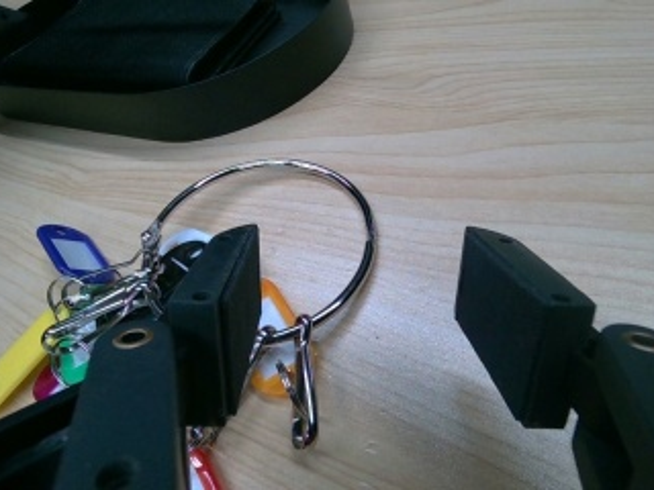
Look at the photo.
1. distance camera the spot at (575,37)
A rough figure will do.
8 inches
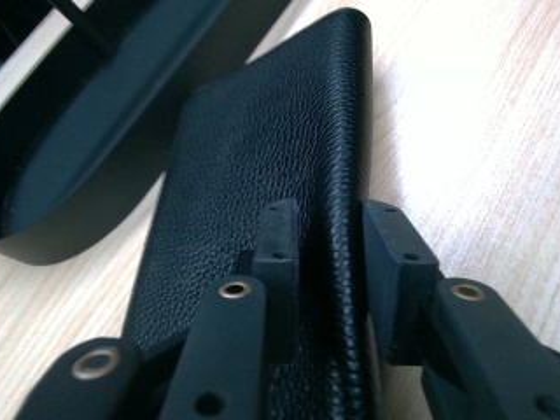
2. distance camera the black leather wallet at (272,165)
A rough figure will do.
5 inches
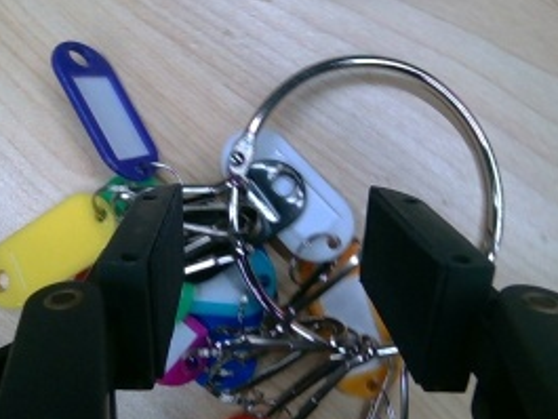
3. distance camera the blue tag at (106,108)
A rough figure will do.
5 inches
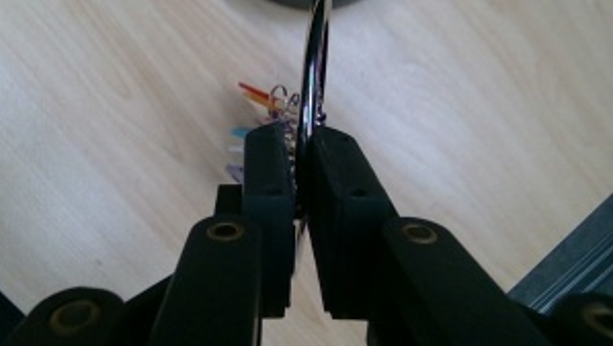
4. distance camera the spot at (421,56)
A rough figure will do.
12 inches
